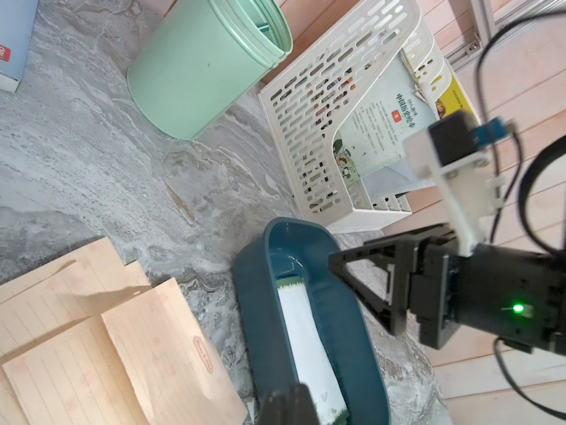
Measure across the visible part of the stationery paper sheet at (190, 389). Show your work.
True span ≈ 7.3 cm
Opposite edges: (144, 413), (226, 372)
Apparent span = √((226 − 144)² + (413 − 372)²) = 92 px
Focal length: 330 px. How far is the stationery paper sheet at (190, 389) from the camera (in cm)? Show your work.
Depth = focal length × true span ÷ apparent span = 330 × 7.3 ÷ 92 = 26.2 cm
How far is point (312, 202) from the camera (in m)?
0.512
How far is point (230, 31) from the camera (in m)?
0.286
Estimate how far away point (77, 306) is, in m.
0.230
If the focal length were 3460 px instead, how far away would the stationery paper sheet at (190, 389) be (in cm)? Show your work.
Depth = focal length × true span ÷ apparent span = 3460 × 7.3 ÷ 92 = 274.5 cm
